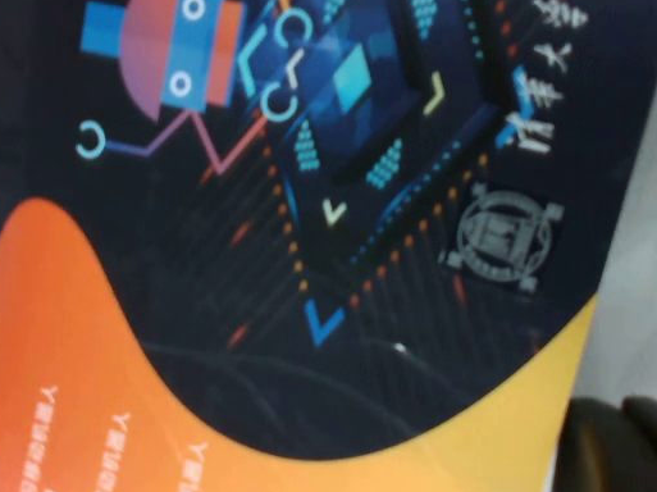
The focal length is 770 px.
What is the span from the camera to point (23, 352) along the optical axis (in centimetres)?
14.0

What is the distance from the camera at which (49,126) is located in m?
0.13

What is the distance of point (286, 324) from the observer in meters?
0.12

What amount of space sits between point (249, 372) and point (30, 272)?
0.145 ft

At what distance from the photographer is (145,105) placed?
0.419ft

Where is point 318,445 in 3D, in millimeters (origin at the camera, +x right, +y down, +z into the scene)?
(-2, 33, 127)

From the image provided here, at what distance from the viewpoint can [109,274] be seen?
0.440ft

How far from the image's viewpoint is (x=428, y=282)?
4.69 inches

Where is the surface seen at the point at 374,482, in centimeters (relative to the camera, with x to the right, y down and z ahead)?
(0.7, 3.8, 12.6)

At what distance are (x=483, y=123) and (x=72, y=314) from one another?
77 millimetres

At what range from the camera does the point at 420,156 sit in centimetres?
11.7

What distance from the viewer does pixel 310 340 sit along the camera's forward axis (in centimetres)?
12.5

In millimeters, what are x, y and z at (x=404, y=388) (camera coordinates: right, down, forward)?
(12, 22, 122)

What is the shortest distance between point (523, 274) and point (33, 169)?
85mm

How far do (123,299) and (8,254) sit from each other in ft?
0.08

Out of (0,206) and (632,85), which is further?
(0,206)

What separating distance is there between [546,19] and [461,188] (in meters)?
0.03

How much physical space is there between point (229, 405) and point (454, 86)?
6.3 centimetres

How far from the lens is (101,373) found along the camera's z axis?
0.446 feet
